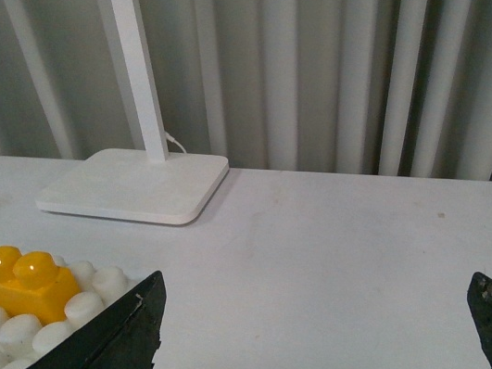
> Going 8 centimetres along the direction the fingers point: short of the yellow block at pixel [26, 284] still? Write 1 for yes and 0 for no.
1
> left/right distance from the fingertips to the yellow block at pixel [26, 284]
I'd say 7.2 inches to the left.
